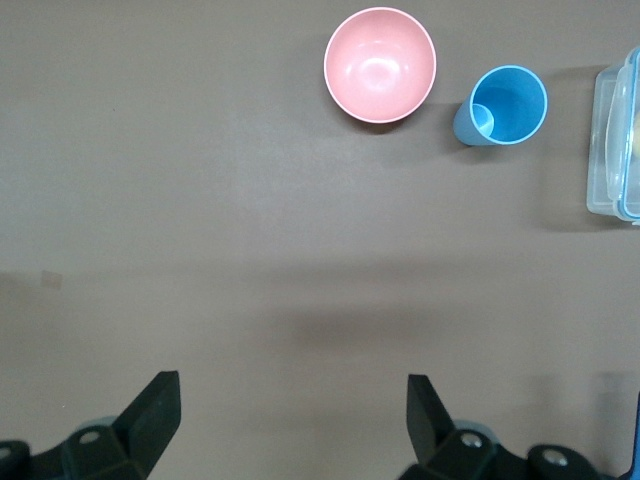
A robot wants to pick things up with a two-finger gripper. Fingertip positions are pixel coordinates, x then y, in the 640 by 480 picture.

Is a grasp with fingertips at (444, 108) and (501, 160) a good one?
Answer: No

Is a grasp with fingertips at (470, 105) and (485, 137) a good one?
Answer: No

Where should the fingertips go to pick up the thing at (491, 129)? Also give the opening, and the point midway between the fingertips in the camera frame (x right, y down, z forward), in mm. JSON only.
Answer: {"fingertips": [[462, 90], [494, 152]], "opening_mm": 90, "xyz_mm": [202, -155, 499]}

